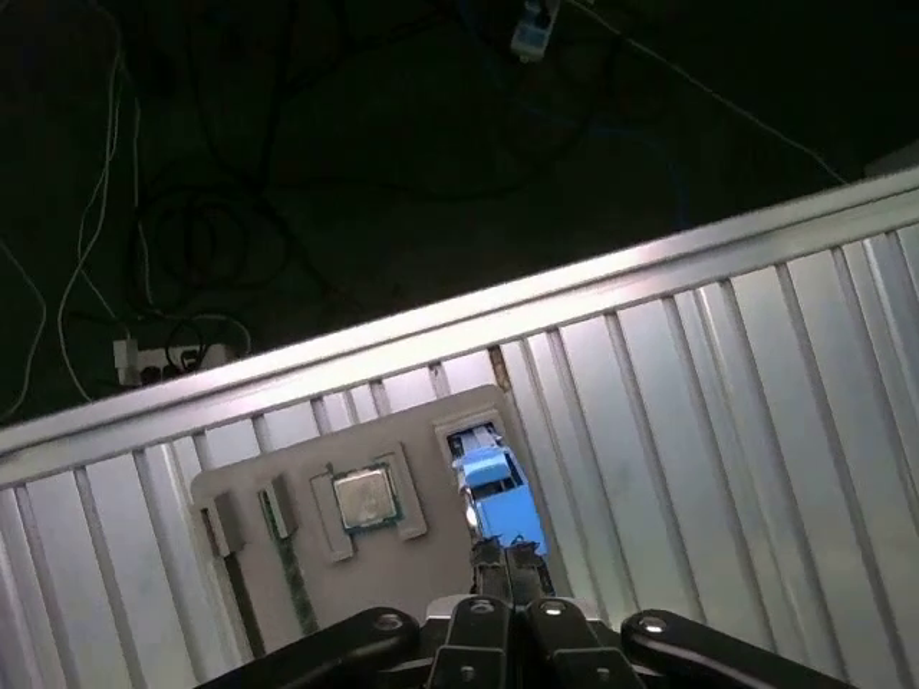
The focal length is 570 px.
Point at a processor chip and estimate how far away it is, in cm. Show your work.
Pixel: (365, 495)
Edges: (359, 471), (372, 526)
Size in the image = √((372 - 359)² + (526 - 471)²) = 57 px
Physical size ≈ 3.4 cm
Distance = focal length × physical size / size in the image = 570 × 3.4 / 57 = 34.0 cm
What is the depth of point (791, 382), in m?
0.373
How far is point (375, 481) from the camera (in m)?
0.344
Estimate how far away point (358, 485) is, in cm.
34.4
